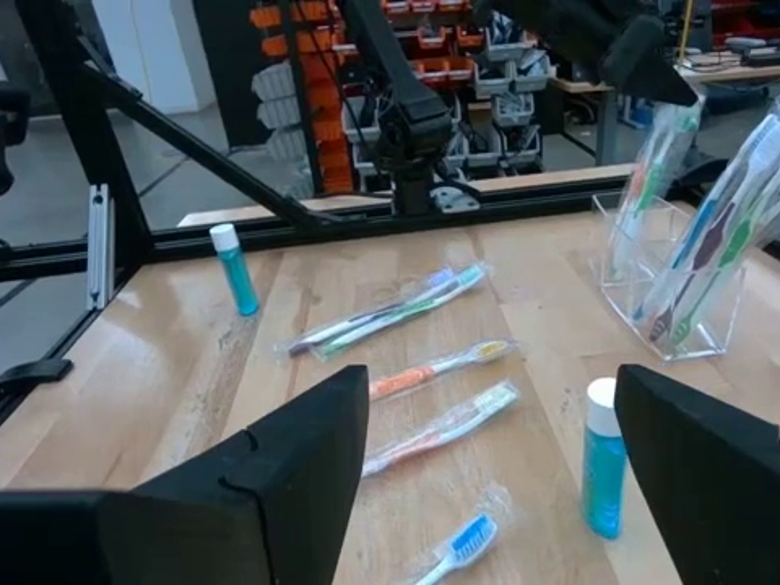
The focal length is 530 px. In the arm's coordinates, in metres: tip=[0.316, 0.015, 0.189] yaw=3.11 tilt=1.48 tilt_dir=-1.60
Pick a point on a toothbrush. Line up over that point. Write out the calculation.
Toothbrush: pixel (473, 538)
Where the gripper would land: below the image
Error right in the image ≈ -0.010 m
Error up in the image ≈ 0.110 m
Image right, in the arm's axes = (cos(yaw), sin(yaw)) = (cos(3.11), sin(3.11)) = (-1.000, 0.032)
Image up, in the arm's axes = (-sin(yaw), cos(yaw)) = (-0.032, -1.000)
Move = error right × image right + error up × image up = -0.010 × (-1.000, 0.032) + 0.110 × (-0.032, -1.000) = (0.006, -0.110) m
Goal = tip + move = (0.316, 0.015) + (0.006, -0.110) = (0.322, -0.095) m
Distance to move = √(0.006² + (-0.110)²) = 0.110 m
Already lined up (within 0.02 m)? 0.110 ≥ 0.02, so no
